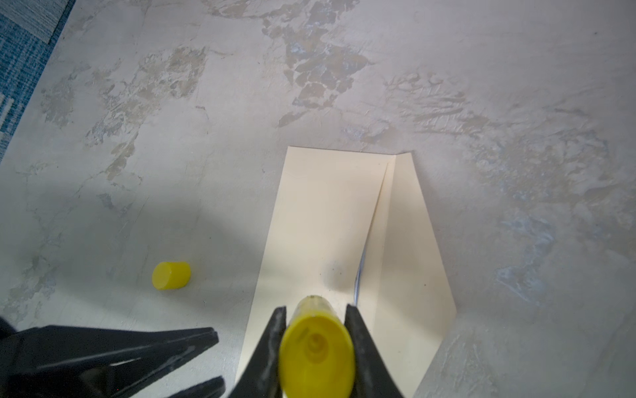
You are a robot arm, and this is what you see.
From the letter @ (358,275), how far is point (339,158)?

The distance from the letter @ (358,275) to point (339,158) is 10.4 centimetres.

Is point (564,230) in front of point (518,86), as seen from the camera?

Yes

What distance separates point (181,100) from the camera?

In this image, the depth of point (181,100) is roughly 31.0 centimetres.

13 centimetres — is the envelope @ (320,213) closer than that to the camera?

No

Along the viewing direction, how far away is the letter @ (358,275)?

The distance from the camera to the letter @ (358,275) comes out to 19.1 centimetres.

